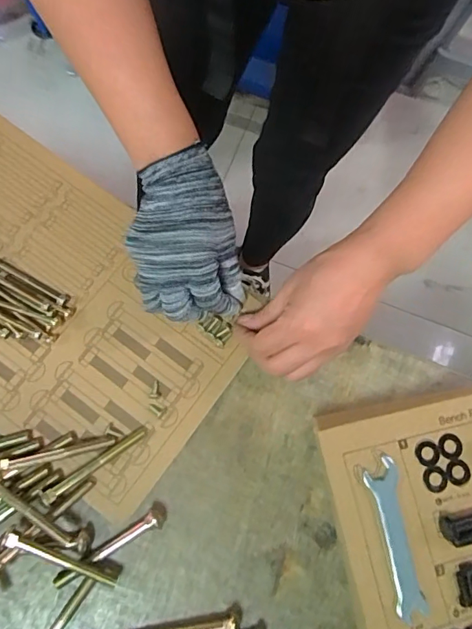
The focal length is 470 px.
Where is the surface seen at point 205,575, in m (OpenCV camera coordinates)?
(-0.025, 0.219, 0.395)

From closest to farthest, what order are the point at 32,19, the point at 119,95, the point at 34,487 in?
1. the point at 119,95
2. the point at 34,487
3. the point at 32,19

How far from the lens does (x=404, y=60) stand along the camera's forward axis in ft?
1.769

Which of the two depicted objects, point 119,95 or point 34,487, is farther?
point 34,487

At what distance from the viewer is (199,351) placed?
433 millimetres

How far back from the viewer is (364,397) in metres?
0.437

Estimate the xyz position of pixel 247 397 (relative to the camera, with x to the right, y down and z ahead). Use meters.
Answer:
(0.010, 0.076, 0.432)

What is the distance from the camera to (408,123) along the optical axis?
1.359 m

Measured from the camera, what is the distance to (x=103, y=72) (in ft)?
1.118

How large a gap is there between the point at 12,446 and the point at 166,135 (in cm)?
28.7

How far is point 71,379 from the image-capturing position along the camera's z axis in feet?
1.374

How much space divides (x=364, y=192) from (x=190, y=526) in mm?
1141

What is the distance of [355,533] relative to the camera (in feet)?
1.194

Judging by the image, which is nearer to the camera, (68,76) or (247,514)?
(247,514)

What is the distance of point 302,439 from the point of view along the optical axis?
426 millimetres

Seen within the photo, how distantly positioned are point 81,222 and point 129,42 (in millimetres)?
175

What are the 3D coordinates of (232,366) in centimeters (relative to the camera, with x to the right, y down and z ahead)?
(-0.3, 4.8, 43.2)

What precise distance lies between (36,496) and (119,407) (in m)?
0.096

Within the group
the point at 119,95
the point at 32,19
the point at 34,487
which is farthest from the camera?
the point at 32,19

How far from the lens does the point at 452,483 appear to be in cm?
38.1

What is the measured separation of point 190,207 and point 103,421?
20.1 cm

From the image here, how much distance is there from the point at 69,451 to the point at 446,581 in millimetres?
320

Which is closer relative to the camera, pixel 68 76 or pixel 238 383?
pixel 238 383
